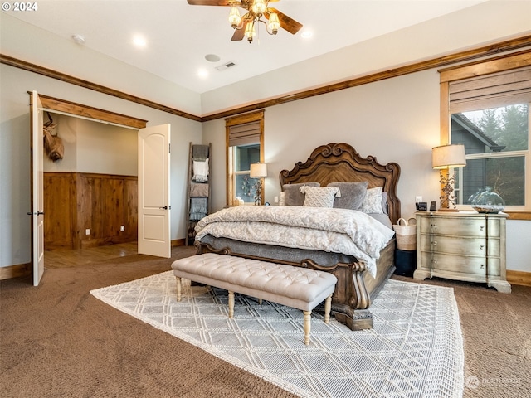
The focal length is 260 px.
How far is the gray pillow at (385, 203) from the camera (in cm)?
381.7
